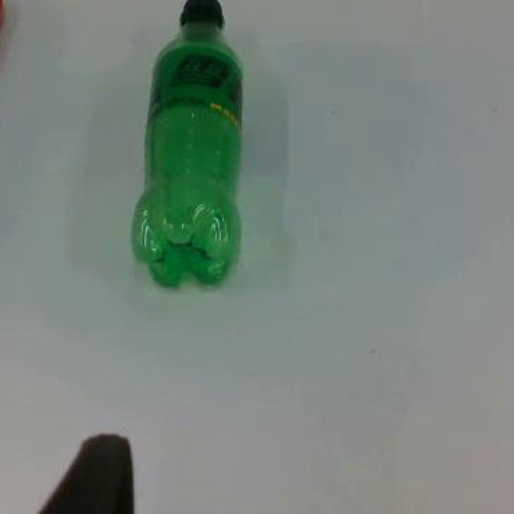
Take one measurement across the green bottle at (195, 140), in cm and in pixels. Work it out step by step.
Physical size: about 5.6 cm
Opposite edges: (146, 139), (240, 141)
Size in the image = sqrt((240 - 146)^2 + (141 - 139)^2) = 94 px
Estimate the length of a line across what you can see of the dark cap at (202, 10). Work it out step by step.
Physical size: about 2.6 cm
Opposite edges: (184, 9), (221, 12)
Size in the image = sqrt((221 - 184)^2 + (12 - 9)^2) = 37 px
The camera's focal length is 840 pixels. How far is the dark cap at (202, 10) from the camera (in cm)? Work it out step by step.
Depth = focal length * physical size / size in the image = 840 * 2.6 / 37 = 59.0 cm
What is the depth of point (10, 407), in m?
0.444
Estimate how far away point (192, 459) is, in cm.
41.8
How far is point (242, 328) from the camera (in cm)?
46.7
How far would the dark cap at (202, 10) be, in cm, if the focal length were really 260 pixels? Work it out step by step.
Depth = focal length * physical size / size in the image = 260 * 2.6 / 37 = 18.3 cm
